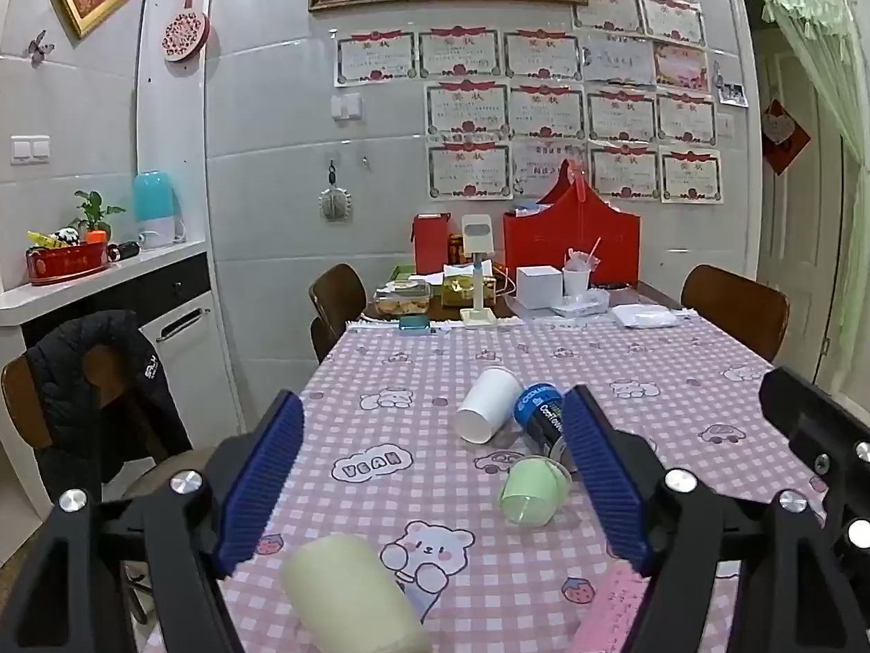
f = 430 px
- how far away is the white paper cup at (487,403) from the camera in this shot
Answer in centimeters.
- 50.6 centimeters
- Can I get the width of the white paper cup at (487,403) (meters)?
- 0.064 meters
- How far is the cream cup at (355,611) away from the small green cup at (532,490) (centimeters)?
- 19.7 centimeters
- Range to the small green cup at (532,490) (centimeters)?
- 34.8 centimeters
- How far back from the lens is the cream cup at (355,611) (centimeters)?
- 21.1 centimeters
